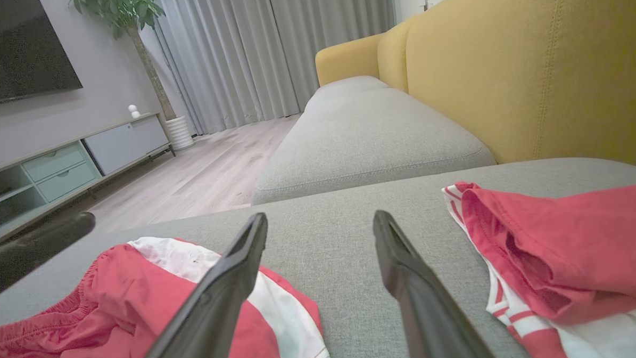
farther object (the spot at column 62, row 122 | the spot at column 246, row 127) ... The spot at column 246, row 127
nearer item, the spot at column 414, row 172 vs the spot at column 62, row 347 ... The spot at column 62, row 347
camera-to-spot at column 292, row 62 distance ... 3.46m
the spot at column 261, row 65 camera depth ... 3.49m
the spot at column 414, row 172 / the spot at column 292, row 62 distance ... 3.31m
